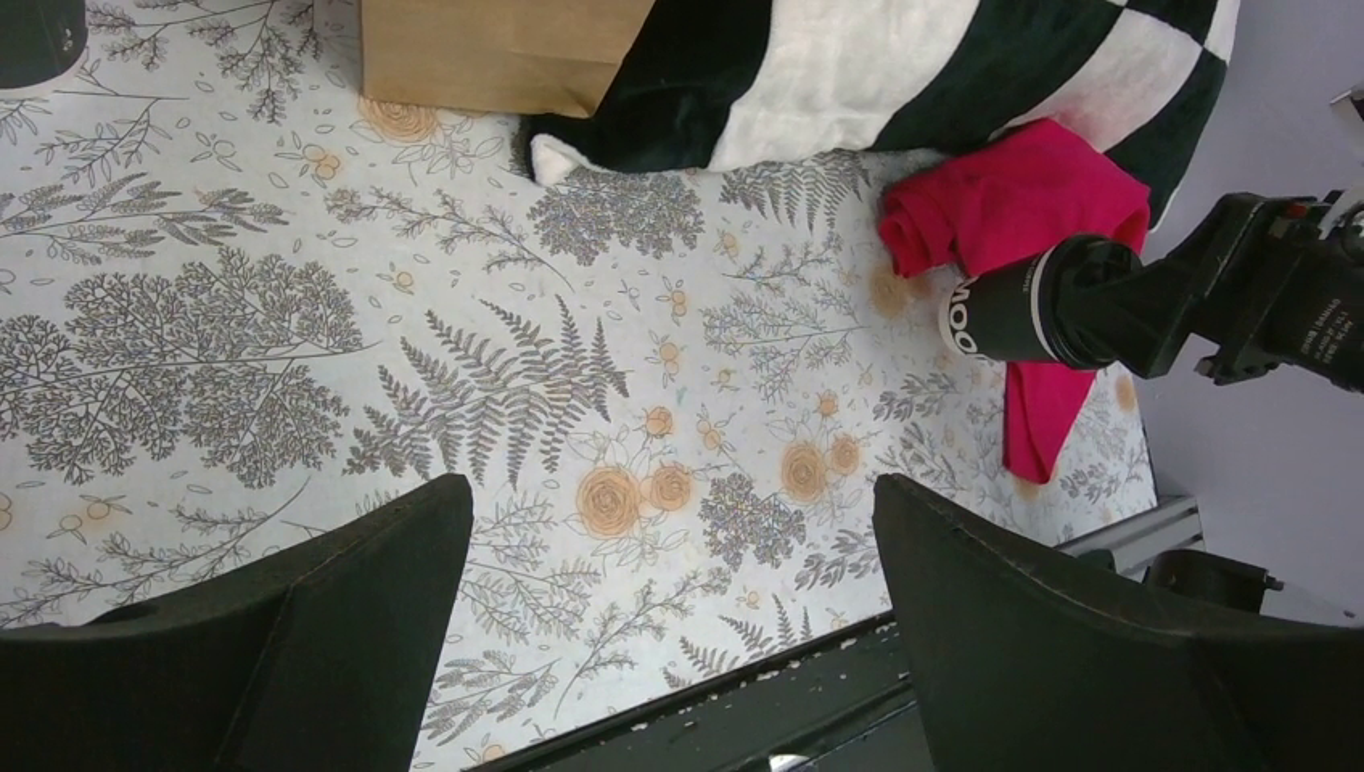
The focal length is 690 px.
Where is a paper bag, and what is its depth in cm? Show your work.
Position in the image: (470, 55)
Edges: (364, 58), (621, 58)
Apparent span = 621 - 364 = 257 px
True span ~ 12.0 cm
Depth = focal length * true span / apparent span = 690 * 12.0 / 257 = 32.2 cm
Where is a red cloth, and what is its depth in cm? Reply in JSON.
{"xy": [1035, 192], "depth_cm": 55.2}
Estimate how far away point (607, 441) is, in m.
0.396
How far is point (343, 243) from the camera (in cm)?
33.4
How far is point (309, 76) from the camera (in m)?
0.337
